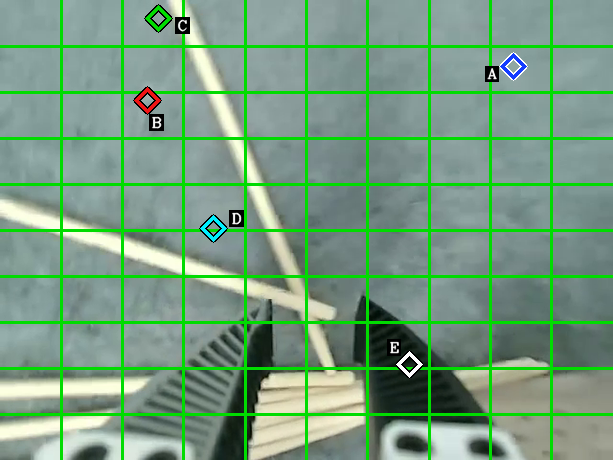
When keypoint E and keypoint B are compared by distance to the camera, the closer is keypoint E.
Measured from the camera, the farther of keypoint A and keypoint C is keypoint A.
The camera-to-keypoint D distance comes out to sixteen centimetres.
